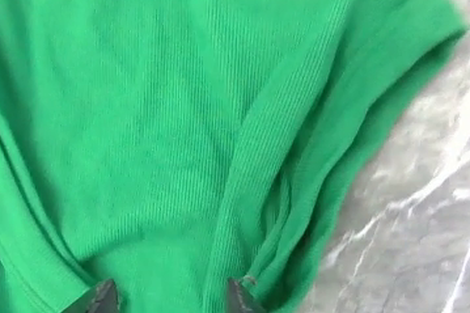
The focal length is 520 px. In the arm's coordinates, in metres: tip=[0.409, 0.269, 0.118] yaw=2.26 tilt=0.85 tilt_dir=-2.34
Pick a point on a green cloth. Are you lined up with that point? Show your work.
Green cloth: pixel (174, 102)
Where the gripper would land if lowered vertically: (204, 264)
Offset right in the image ≈ -0.015 m
Offset up in the image ≈ 0.077 m
Image right, in the arm's axes = (cos(yaw), sin(yaw)) = (cos(2.26), sin(2.26)) = (-0.636, 0.772)
Image up, in the arm's axes = (-sin(yaw), cos(yaw)) = (-0.772, -0.636)
Move = offset right × image right + offset up × image up = -0.015 × (-0.636, 0.772) + 0.077 × (-0.772, -0.636) = (-0.050, -0.061) m
New position = tip + move = (0.409, 0.269) + (-0.050, -0.061) = (0.359, 0.208) m
Distance to move = √((-0.050)² + (-0.061)²) = 0.079 m
Lined up (within 0.02 m)? 0.079 ≥ 0.02, so no
